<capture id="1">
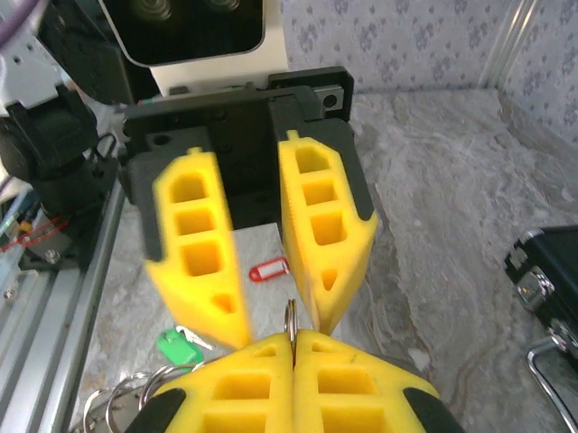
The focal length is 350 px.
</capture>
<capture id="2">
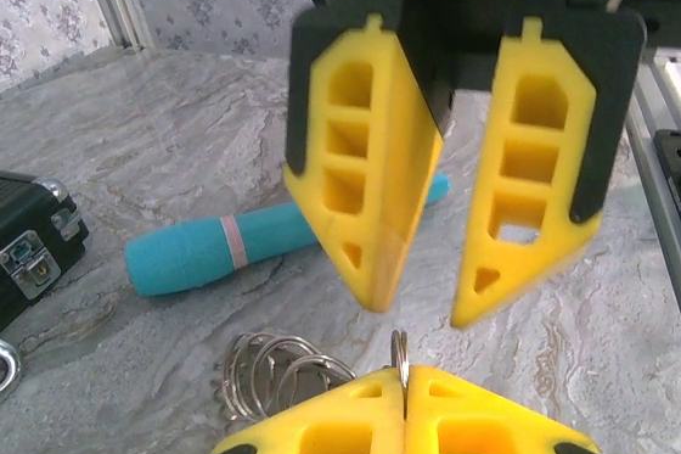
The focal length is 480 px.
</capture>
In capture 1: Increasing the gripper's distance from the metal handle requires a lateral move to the left.
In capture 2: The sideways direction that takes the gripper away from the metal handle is right.
